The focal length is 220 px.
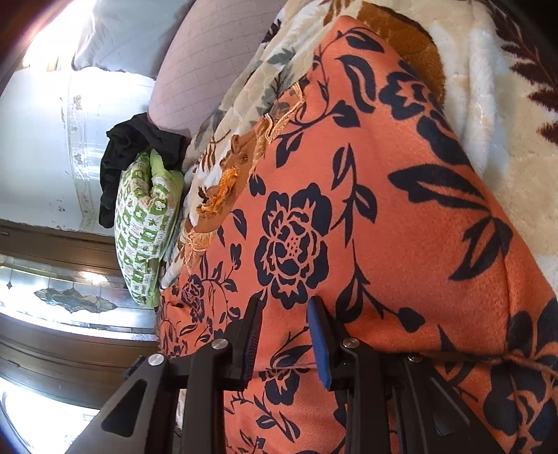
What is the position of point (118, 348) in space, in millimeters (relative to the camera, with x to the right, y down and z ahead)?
(-858, 530, 774)

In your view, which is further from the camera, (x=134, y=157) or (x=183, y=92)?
(x=134, y=157)

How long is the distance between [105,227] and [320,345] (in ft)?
2.466

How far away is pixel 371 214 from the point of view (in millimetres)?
83

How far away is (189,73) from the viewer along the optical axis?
0.271 metres

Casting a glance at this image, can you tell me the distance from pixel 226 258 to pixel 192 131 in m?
0.330

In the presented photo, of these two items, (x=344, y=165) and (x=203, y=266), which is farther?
(x=203, y=266)

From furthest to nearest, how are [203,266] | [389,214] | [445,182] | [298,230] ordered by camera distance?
[203,266], [298,230], [389,214], [445,182]

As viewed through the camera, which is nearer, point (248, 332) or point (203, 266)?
point (248, 332)

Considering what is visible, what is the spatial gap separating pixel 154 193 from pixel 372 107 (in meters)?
0.467

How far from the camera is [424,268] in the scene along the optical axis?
0.203 feet

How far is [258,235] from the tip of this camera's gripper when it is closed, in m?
0.057

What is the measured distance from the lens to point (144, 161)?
44.7 centimetres

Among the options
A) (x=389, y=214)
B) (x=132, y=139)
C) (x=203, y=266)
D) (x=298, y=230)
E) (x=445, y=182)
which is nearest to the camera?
(x=445, y=182)

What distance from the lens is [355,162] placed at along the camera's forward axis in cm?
8.9

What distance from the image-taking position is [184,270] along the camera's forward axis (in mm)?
326

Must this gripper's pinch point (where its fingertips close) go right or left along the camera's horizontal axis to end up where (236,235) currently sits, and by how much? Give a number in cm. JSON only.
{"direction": "left", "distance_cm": 4.2}

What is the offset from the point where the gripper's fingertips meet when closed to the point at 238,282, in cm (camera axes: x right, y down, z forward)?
(-4.0, -0.5, 5.1)

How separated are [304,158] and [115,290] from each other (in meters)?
1.274

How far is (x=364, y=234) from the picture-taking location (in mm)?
87

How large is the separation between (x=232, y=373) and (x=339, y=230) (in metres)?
0.077

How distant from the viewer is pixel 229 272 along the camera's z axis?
0.641 feet

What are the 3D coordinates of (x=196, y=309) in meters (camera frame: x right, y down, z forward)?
(-0.116, 0.085, 0.265)

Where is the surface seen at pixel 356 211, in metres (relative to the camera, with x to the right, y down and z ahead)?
(0.033, -0.015, 0.090)

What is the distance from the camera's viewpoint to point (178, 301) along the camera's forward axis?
325 millimetres

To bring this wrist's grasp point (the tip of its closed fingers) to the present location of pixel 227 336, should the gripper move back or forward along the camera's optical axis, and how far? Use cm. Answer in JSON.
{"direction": "back", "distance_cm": 4.5}

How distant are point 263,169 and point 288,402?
164mm
